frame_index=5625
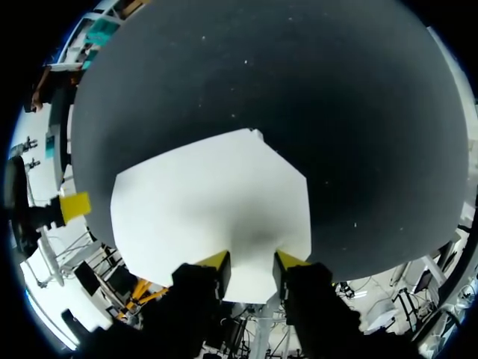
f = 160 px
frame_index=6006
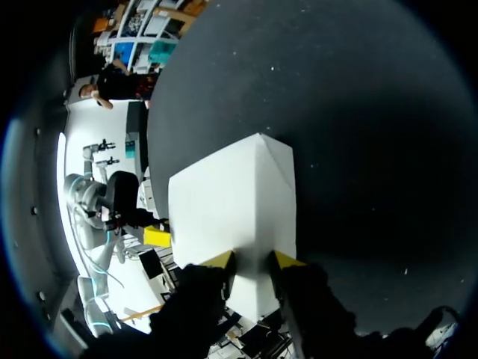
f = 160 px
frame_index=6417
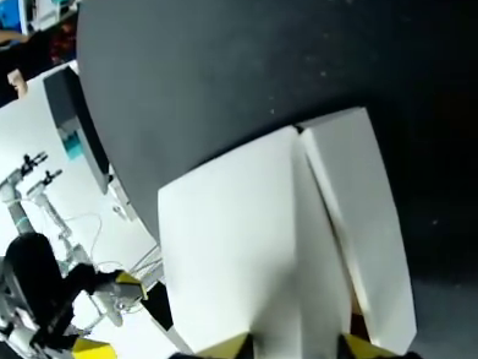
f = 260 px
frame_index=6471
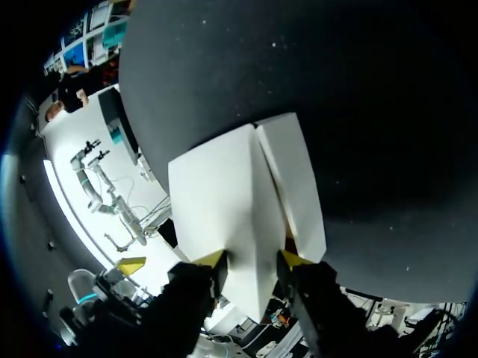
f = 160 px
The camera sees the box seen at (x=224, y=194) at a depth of 10.8 cm.
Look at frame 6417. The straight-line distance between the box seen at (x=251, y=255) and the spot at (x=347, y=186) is 4.9 cm.
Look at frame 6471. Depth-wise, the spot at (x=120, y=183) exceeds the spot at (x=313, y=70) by 220.9 cm.
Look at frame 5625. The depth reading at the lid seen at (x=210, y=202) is 12.3 cm.
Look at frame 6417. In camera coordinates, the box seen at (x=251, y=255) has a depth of 10.6 cm.
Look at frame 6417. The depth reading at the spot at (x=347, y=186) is 8.6 cm.
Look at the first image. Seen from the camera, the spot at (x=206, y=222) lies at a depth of 12.5 cm.
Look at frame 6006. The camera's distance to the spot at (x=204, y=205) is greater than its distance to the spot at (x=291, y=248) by 2.4 cm.
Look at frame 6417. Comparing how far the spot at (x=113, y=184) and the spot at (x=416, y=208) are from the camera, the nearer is the spot at (x=416, y=208).
